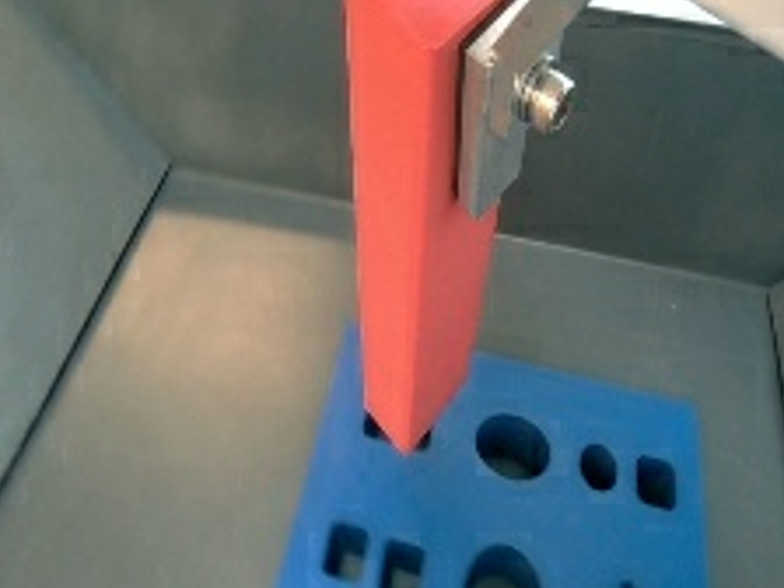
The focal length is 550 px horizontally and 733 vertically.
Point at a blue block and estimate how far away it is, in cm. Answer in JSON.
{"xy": [561, 512], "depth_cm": 31.1}
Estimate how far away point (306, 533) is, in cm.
31.1
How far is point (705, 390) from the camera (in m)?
0.398
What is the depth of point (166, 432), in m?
0.396
